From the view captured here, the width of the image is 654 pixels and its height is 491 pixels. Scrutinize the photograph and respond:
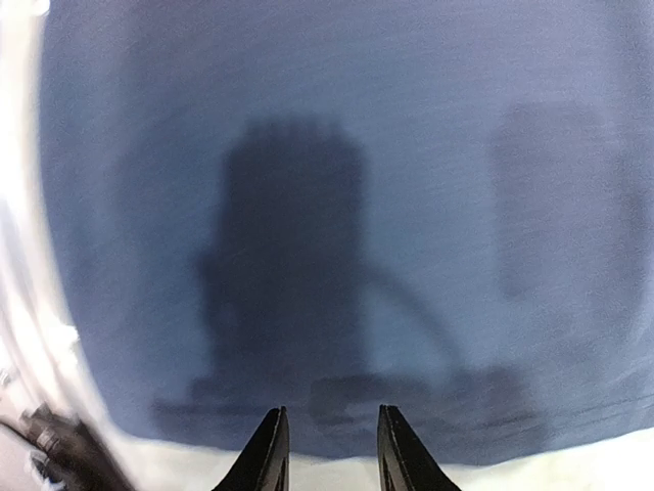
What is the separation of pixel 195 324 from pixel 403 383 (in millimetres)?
69

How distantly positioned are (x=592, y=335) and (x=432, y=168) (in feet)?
0.27

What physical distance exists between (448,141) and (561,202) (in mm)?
38

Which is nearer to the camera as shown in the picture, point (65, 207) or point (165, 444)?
point (65, 207)

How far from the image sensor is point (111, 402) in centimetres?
12.5

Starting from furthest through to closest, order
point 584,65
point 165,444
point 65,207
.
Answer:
point 165,444
point 65,207
point 584,65

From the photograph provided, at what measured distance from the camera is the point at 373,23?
0.08m

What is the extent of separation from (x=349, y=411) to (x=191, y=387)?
0.06 meters

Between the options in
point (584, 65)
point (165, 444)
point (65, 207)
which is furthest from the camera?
point (165, 444)

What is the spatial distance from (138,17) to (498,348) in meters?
0.15

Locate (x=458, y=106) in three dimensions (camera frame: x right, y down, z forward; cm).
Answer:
(3.3, -3.5, 8.0)

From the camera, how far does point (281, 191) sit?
0.296 ft

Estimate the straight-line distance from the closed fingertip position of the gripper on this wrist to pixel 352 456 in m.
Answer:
0.04

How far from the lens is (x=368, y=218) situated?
0.09m

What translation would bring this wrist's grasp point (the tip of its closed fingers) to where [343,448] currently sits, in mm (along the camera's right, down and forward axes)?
(4, 23, 21)

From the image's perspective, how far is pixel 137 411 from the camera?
0.12 metres

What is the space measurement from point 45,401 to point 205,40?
0.657 ft

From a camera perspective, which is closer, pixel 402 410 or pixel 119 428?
pixel 402 410

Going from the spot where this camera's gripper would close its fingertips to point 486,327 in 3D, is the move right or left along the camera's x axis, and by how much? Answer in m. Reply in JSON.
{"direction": "right", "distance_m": 0.046}

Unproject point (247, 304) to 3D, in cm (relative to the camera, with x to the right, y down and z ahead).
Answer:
(-2.4, 1.8, 10.0)

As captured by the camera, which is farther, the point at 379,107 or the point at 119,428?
the point at 119,428

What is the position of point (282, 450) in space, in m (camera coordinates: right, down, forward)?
(-0.012, 0.054, 0.081)

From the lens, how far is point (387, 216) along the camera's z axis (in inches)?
3.52

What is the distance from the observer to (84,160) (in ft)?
0.31

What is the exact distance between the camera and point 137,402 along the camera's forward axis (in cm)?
12.1

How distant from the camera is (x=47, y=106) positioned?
0.299ft

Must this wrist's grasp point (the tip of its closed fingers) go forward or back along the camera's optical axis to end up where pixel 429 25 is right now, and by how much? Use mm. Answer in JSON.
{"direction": "back", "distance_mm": 19}
